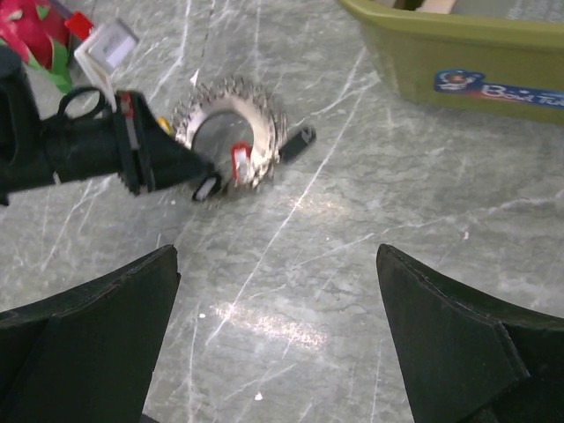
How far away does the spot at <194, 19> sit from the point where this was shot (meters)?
The spot at <194, 19> sits about 0.457m away.
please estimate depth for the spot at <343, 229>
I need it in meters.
About 0.353m from the camera.
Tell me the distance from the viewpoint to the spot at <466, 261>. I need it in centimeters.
It's 31.1cm away.
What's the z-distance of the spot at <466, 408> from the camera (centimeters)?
Its depth is about 7.7cm.
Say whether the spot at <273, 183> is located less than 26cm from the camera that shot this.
no
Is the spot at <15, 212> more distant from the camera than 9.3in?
yes
